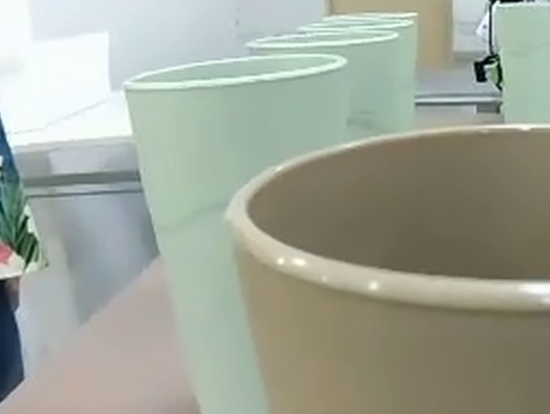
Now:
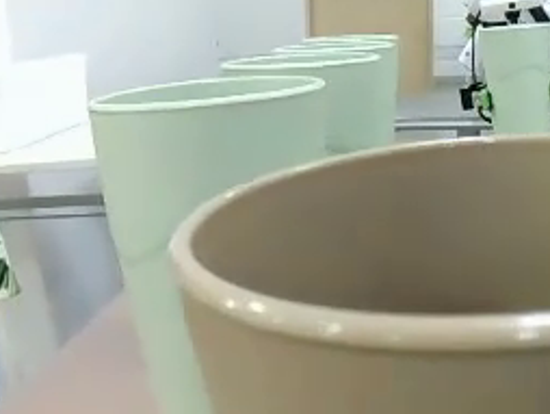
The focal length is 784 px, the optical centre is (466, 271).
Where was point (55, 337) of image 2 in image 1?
[76, 313]
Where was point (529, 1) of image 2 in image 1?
out of view
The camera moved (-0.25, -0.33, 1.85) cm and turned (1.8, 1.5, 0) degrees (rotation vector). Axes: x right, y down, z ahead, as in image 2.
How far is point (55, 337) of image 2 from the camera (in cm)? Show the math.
Same point in image 1: (76, 313)
Lens distortion: too large to triangulate
Estimated depth ≈ 197.2 cm
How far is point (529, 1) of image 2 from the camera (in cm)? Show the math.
Same point in image 1: out of view, so can't triangulate
Estimated depth ≈ 98.2 cm
